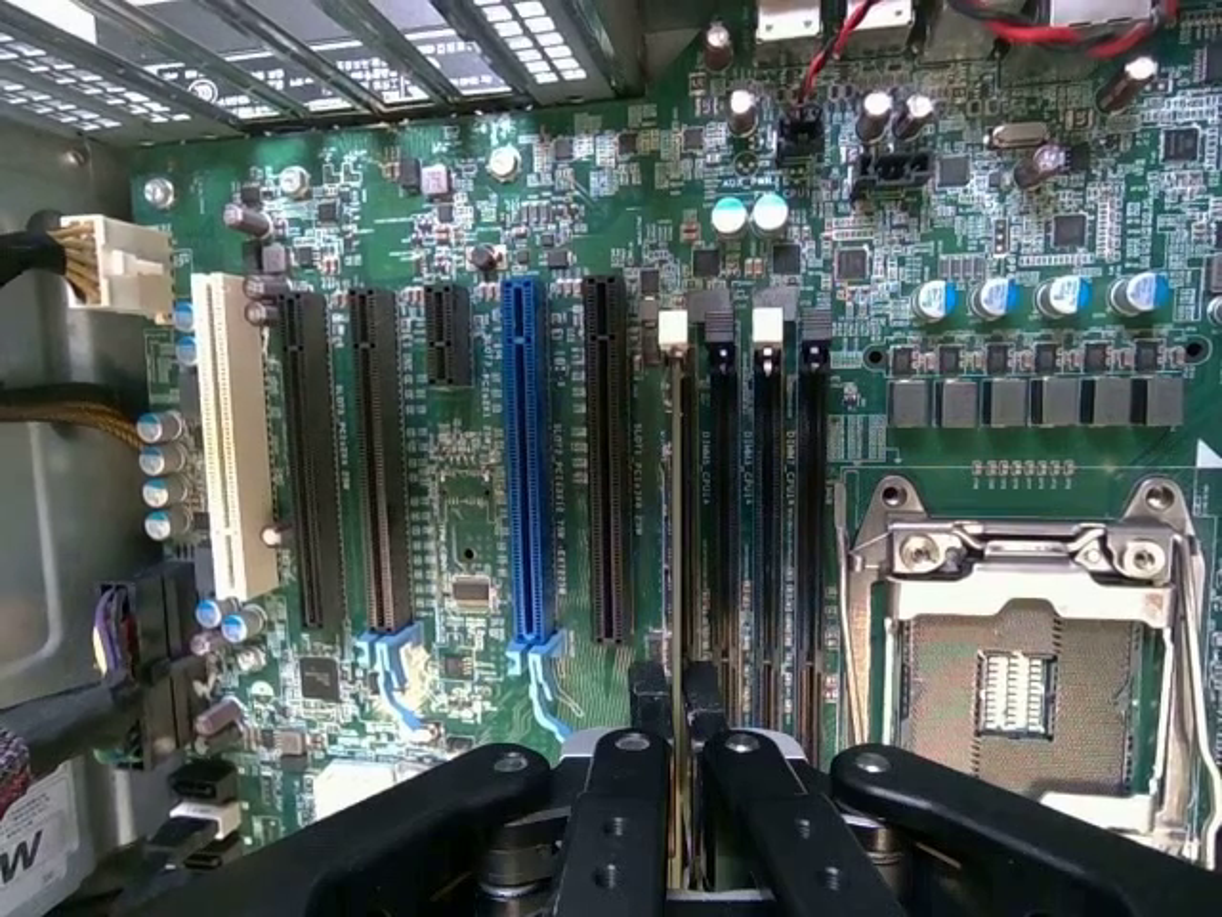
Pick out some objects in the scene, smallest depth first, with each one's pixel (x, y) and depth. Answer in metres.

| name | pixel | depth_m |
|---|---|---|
| green computer motherboard | [907, 417] | 0.171 |
| white power connector | [134, 262] | 0.194 |
| black cable connector | [178, 839] | 0.214 |

